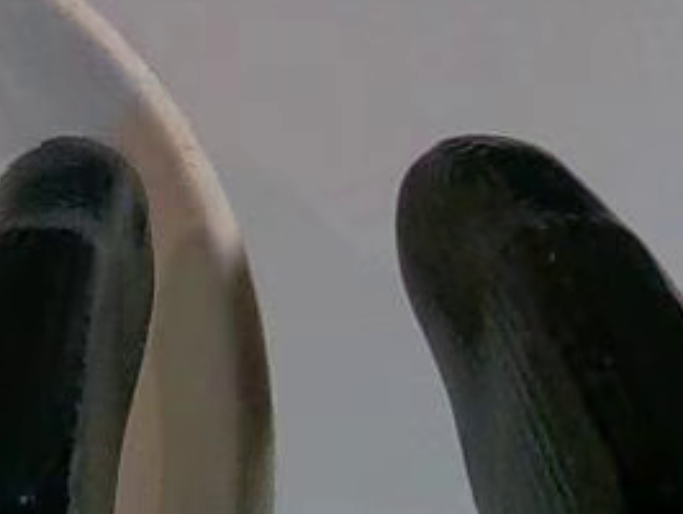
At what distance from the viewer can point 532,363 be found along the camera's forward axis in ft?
0.249

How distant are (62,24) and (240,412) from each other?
0.051 m

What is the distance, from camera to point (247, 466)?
0.099 m

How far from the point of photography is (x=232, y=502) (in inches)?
3.84

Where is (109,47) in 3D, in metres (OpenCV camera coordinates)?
(-0.027, -0.024, 0.117)

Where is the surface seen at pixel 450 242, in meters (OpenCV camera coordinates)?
(0.009, -0.001, 0.094)

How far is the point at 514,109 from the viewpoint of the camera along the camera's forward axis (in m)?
0.234

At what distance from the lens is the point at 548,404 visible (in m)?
0.073

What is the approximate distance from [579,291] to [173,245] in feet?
0.152

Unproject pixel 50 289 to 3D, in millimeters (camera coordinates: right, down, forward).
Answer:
(-21, 2, 73)

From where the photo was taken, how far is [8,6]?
0.122 meters

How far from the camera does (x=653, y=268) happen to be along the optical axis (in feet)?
0.268

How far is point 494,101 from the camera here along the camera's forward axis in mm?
233

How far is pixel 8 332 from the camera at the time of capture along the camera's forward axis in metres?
0.068
